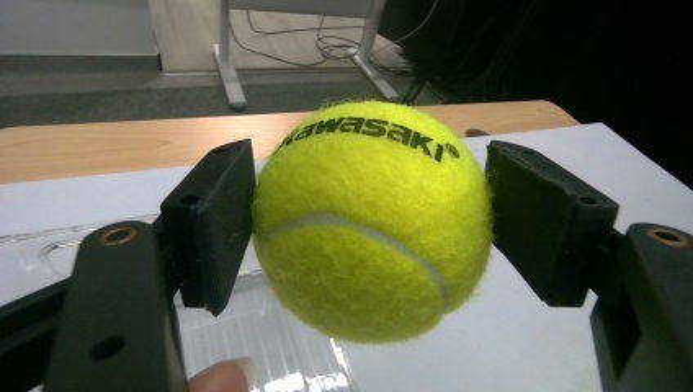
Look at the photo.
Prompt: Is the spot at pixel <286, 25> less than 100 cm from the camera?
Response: nope

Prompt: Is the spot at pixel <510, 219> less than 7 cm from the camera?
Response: nope

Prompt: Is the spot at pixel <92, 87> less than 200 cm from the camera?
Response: yep

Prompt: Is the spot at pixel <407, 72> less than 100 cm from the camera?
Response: nope

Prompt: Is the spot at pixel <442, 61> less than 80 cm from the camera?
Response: nope

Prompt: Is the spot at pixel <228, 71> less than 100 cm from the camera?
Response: nope

